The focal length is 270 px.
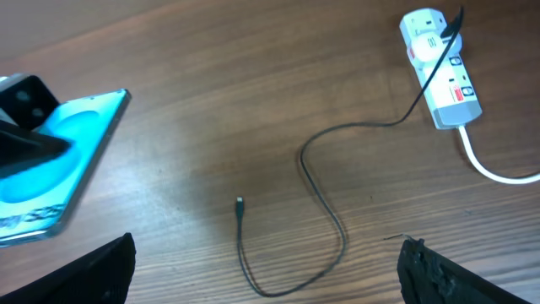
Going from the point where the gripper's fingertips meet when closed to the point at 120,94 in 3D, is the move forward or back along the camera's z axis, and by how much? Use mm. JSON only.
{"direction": "forward", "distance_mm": 141}

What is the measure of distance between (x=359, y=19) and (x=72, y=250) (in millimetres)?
694

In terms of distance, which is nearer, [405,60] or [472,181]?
[472,181]

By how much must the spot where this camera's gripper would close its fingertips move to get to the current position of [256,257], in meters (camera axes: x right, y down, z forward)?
(-0.017, 0.141, 0.357)

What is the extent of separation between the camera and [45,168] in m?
0.188

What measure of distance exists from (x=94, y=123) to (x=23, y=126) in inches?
3.53

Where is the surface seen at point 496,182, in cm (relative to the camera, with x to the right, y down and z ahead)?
(35.0, 4.8, 41.4)

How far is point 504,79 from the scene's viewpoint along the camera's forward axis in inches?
17.42

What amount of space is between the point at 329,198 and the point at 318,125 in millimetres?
126

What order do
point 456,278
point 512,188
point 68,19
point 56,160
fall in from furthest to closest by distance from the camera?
point 68,19
point 512,188
point 56,160
point 456,278

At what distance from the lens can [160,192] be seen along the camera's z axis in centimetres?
50.6

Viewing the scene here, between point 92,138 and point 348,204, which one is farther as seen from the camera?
point 348,204

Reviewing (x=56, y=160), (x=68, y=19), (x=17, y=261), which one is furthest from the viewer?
(x=68, y=19)

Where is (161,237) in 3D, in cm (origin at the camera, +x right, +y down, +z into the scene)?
(-18.9, 15.4, 48.7)

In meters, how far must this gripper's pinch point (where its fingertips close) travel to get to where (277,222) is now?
0.373

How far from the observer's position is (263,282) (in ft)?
1.452

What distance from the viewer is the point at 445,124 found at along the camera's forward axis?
0.425 m

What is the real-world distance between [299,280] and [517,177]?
0.367 metres

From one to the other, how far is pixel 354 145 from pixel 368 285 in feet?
0.722

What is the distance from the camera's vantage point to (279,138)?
48.7 cm

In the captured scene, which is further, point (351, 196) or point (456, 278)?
point (351, 196)

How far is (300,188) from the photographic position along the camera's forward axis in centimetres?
46.3

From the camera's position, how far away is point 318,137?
1.561 ft

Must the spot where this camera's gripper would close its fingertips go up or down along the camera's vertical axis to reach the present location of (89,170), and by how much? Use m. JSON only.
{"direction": "up", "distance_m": 0.023}

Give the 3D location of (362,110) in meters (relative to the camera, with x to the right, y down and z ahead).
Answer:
(0.164, -0.071, 0.472)

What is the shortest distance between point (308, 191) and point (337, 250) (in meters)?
0.103

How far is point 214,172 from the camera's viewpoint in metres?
0.495
